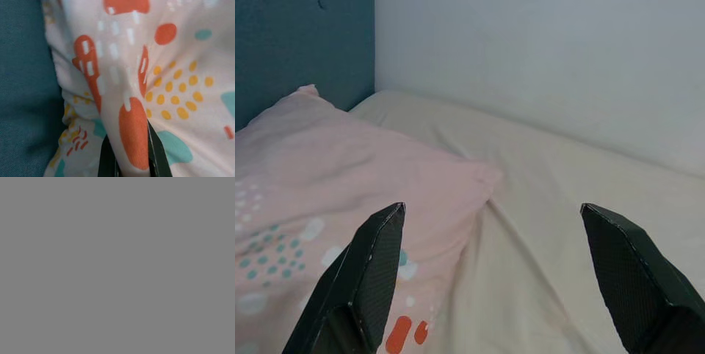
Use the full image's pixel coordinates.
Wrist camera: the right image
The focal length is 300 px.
### What's the depth of the surface at (357, 110) in this frame? A rough figure will do.
Roughly 0.78 metres.

### The pillow near (345, 191) is how far from the camera? A rough figure will do.
Roughly 0.38 metres.

### Can you tell how far the surface at (392, 47) is from the camera? A rough figure will do.
Roughly 0.83 metres.

### Tell me the distance from the viewpoint to the surface at (599, 112). A rough figure will do.
Roughly 0.83 metres.

### Estimate depth: the surface at (476, 23). A rough figure will do.
Roughly 0.76 metres.

### Tell me how far into the scene the surface at (359, 327) sits, measured from the camera. A rough figure will do.
Roughly 0.07 metres.

### Range to the surface at (648, 330)? A rough figure will do.
Roughly 0.07 metres.

### Let me know the depth of the surface at (311, 119). A rough figure will do.
Roughly 0.49 metres.

